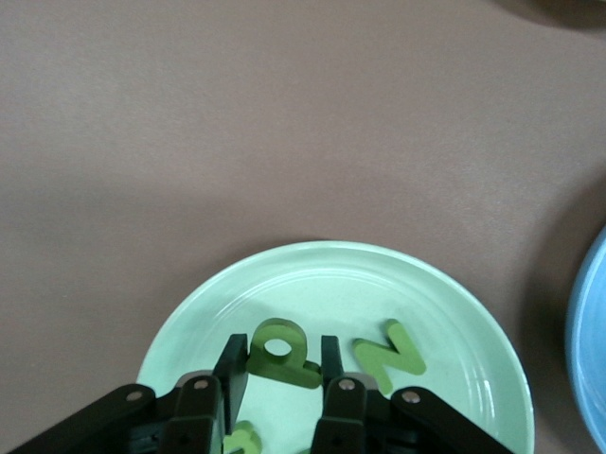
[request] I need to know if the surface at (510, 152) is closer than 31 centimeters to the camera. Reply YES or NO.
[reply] YES.
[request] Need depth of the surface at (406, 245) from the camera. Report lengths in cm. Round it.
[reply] Approximately 20 centimeters.
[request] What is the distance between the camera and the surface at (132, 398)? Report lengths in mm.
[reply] Approximately 107 millimeters.
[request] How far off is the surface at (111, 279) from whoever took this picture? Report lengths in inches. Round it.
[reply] Approximately 8 inches.
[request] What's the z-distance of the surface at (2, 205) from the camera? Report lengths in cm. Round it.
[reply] Approximately 20 centimeters.
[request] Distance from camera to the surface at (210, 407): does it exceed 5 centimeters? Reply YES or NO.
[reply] YES.
